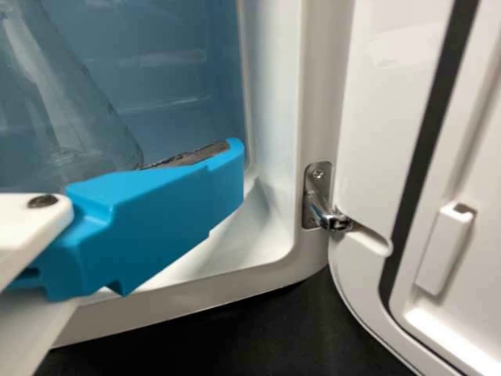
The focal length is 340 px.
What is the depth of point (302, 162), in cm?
13.8
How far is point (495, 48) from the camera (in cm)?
7.7
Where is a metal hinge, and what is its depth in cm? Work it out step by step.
Position in the image: (318, 215)
Endpoints: (328, 162), (328, 229)
Size in pixels = 229 - 162 = 67 px
Actual size ≈ 2.8 cm
Distance = focal length × actual size / size in pixels = 340 × 2.8 / 67 = 14.2 cm
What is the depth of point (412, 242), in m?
0.113
